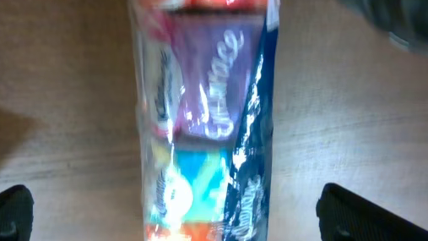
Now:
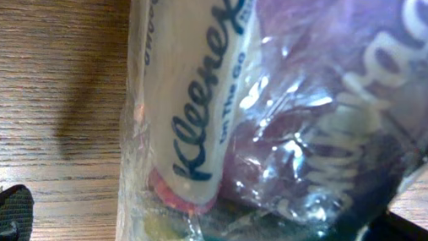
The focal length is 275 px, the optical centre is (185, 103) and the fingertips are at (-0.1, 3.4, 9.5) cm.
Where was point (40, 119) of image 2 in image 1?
[88, 119]
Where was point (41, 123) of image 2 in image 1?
[89, 121]
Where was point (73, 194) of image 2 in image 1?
[111, 165]
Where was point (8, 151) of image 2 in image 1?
[71, 141]
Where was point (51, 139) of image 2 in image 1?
[96, 131]
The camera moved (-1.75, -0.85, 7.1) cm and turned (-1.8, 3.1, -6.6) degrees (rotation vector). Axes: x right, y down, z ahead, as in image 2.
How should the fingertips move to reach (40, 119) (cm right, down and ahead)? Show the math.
In image 1: (88, 119)
Lens distortion: small
Without the rotation = (88, 119) rotated by (1.8, -3.1, 6.6) degrees = (70, 98)
Disparity in x = 70 − 40 = 30 px
Pixels from centre = 70 − 185 = -115 px
Depth = (focal length × move right − pixels from centre × move ahead) / disparity = (275 × (-1.75) − (-115) × 7.1) / 30 = (-481.25 − (-816.5)) / 30 = 335.25 / 30 = 11.2 cm
Right of the camera = (x − centre x) × depth / focal length = (40 − 185) × 11.2 / 275 = -5.9 cm
Down from the camera = (y − centre y) × depth / focal length = (119 − 103) × 11.2 / 275 = 0.7 cm
Offset = (right, down, depth) − fingertips = (-5.9, 0.7, 11.2) − (-0.1, 3.4, 9.5) = (-5.8, -2.7, 1.7) cm
Between the fingers? no
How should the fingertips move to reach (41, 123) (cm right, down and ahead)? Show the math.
In image 1: (89, 121)
Lens distortion: small
Without the rotation = (89, 121) rotated by (1.8, -3.1, 6.6) degrees = (71, 100)
Disparity in x = 71 − 41 = 30 px
Pixels from centre = 71 − 185 = -114 px
Depth = (focal length × move right − pixels from centre × move ahead) / disparity = (275 × (-1.75) − (-114) × 7.1) / 30 = (-481.25 − (-809.4)) / 30 = 328.15 / 30 = 10.9 cm
Right of the camera = (x − centre x) × depth / focal length = (41 − 185) × 10.9 / 275 = -5.7 cm
Down from the camera = (y − centre y) × depth / focal length = (123 − 103) × 10.9 / 275 = 0.8 cm
Offset = (right, down, depth) − fingertips = (-5.7, 0.8, 10.9) − (-0.1, 3.4, 9.5) = (-5.6, -2.6, 1.4) cm
Between the fingers? no
